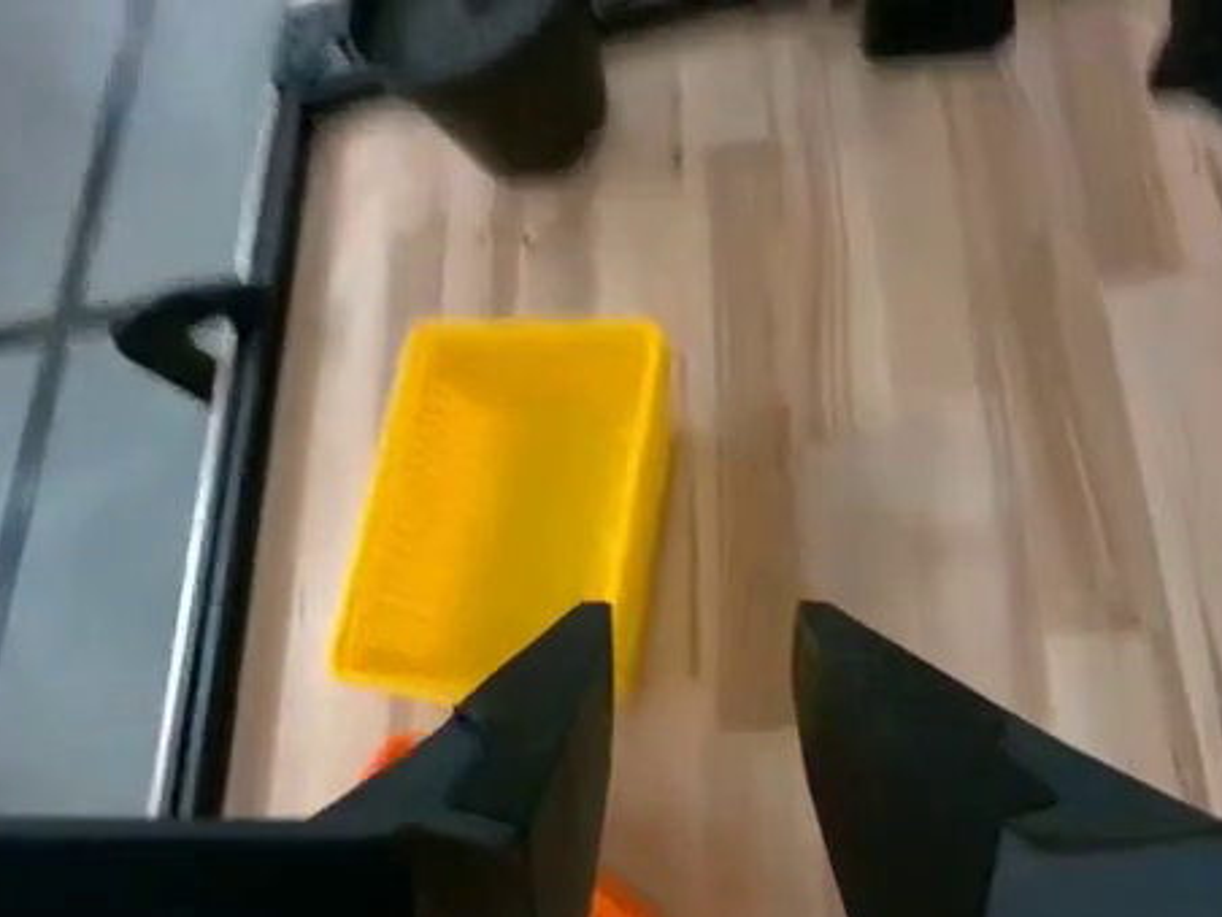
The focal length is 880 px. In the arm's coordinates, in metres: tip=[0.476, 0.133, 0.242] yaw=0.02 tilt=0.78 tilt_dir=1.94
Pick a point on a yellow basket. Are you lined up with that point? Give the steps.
Yellow basket: pixel (506, 501)
Where the gripper would land, going straight down: (877, 773)
Gap right in the picture ≈ -0.150 m
Gap up in the picture ≈ 0.122 m
Picture right, in the arm's axes = (cos(yaw), sin(yaw)) = (cos(0.02), sin(0.02)) = (1.000, 0.020)
Picture up, in the arm's axes = (-sin(yaw), cos(yaw)) = (-0.020, 1.000)
Move = gap right · picture right + gap up · picture up = -0.150 · (1.000, 0.020) + 0.122 · (-0.020, 1.000) = (-0.152, 0.119) m
Goal = tip + move = (0.476, 0.133) + (-0.152, 0.119) = (0.324, 0.252) m
Distance to move = √((-0.152)² + 0.119²) = 0.193 m
Lined up (within 0.02 m)? 0.193 ≥ 0.02, so no
